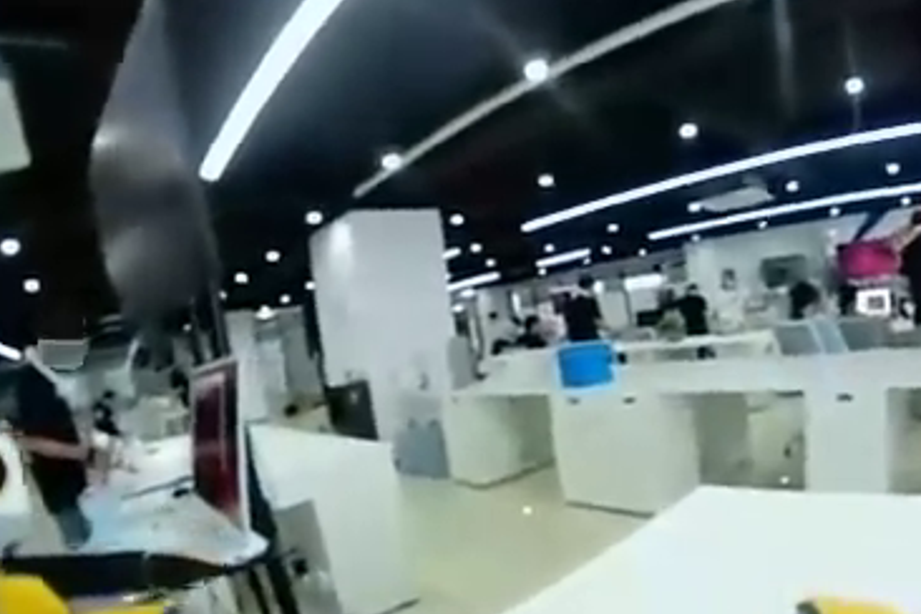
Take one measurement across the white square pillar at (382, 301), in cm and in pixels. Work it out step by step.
Real size ≈ 211.9 cm
Edges: (373, 209), (397, 432)
Size in pixels = √((397 − 373)² + (432 − 209)²) = 224 px
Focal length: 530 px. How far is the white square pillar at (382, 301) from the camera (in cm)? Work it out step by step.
Depth = focal length × real size / size in pixels = 530 × 211.9 / 224 = 501.4 cm
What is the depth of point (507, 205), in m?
5.36
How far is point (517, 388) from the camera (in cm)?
344.2
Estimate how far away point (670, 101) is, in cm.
342.6
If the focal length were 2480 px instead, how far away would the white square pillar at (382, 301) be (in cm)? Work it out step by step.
Depth = focal length × real size / size in pixels = 2480 × 211.9 / 224 = 2346.0 cm
